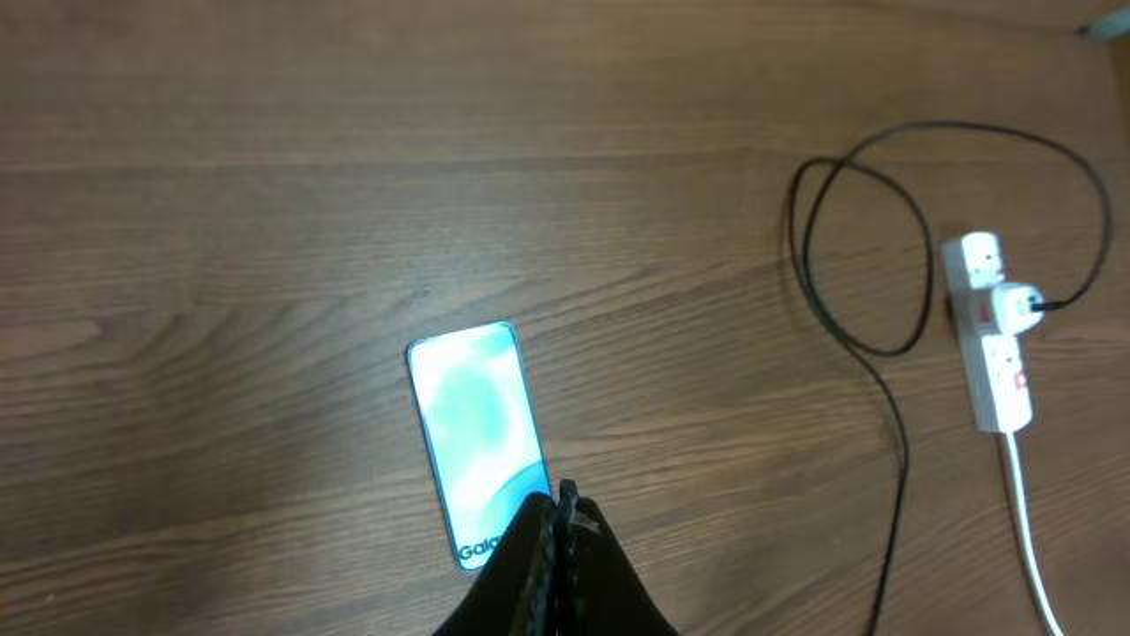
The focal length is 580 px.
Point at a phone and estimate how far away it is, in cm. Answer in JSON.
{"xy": [465, 363], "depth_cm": 39.4}
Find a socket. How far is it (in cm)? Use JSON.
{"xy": [994, 377], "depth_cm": 58.0}
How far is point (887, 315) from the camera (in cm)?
56.5
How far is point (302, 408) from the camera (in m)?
0.36
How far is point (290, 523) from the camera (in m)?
0.35
